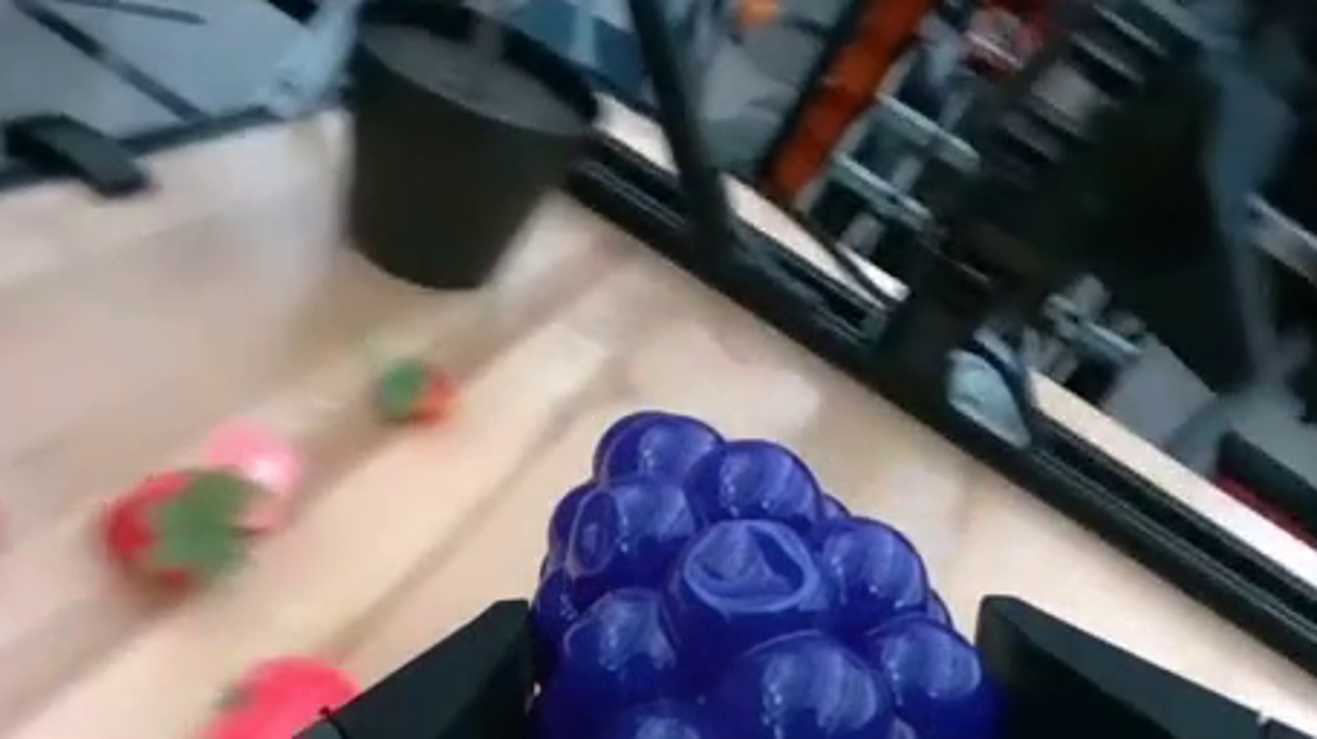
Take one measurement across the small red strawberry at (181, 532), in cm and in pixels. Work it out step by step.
Actual span ≈ 3.5 cm
Edge pixels: (181, 471), (181, 587)
Span in the image = 587 - 471 = 116 px
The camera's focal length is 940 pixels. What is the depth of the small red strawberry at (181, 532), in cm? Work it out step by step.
Depth = focal length * actual span / span in the image = 940 * 3.5 / 116 = 28.4 cm
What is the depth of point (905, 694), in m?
0.079
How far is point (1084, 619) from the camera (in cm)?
48.2
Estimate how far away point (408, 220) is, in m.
0.414
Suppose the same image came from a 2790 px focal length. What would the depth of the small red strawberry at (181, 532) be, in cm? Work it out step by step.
Depth = focal length * actual span / span in the image = 2790 * 3.5 / 116 = 84.2 cm
